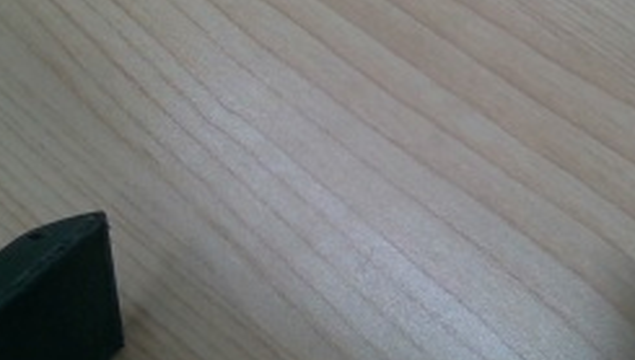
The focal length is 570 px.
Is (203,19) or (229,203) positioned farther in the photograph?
(203,19)

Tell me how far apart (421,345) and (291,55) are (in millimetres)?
68

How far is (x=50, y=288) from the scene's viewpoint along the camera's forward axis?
69 millimetres

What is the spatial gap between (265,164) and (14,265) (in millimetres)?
54

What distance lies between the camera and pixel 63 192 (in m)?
0.112

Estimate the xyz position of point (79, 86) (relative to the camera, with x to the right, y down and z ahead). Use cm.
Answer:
(-5.1, -2.0, 12.4)

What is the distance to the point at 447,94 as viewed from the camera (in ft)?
0.395

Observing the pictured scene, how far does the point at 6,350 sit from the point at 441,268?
0.070 m

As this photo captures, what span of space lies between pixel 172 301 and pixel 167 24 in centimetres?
6.5

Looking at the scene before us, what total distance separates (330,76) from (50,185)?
2.41 inches

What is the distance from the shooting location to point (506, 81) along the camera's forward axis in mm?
121

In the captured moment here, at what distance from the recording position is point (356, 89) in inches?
4.79

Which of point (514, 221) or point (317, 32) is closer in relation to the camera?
point (514, 221)

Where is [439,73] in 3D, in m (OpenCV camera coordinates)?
(0.027, -0.023, 0.123)

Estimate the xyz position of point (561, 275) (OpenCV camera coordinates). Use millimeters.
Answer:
(45, 18, 101)

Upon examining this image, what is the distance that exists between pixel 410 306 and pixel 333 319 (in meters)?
0.014

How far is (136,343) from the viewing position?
0.099 meters

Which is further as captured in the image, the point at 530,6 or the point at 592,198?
the point at 530,6

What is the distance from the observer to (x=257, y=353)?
9.7cm

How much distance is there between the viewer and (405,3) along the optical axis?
0.435 feet

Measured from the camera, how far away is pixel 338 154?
115 millimetres
